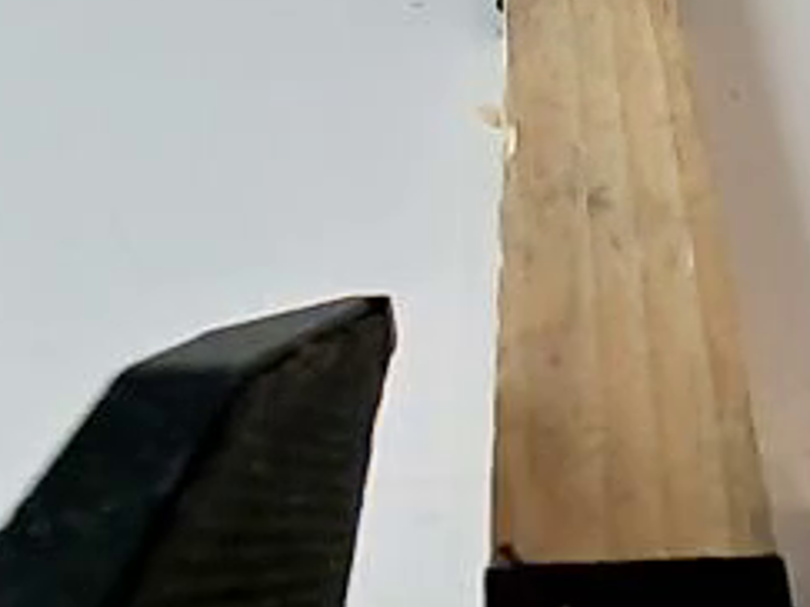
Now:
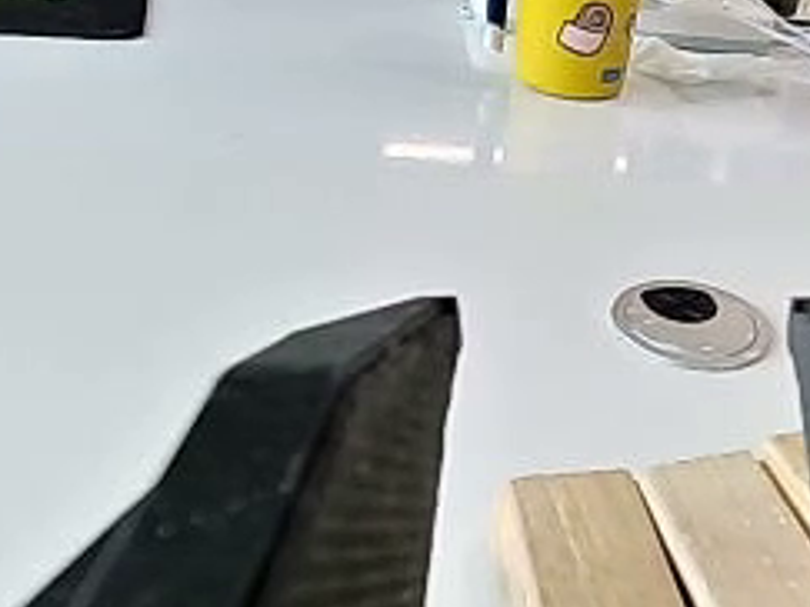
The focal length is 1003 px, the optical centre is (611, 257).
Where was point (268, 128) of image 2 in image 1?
out of view
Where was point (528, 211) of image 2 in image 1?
out of view
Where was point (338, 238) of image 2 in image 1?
out of view
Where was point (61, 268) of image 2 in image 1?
out of view
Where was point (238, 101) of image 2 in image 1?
out of view
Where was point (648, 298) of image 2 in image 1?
out of view
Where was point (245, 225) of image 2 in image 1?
out of view
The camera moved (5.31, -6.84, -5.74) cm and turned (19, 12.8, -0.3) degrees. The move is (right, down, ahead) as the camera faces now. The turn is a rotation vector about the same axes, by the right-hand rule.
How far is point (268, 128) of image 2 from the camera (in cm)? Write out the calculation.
In image 1: out of view, so can't triangulate
Estimated depth: about 47.3 cm
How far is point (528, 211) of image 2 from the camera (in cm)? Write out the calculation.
In image 1: out of view, so can't triangulate
Estimated depth: about 42.8 cm
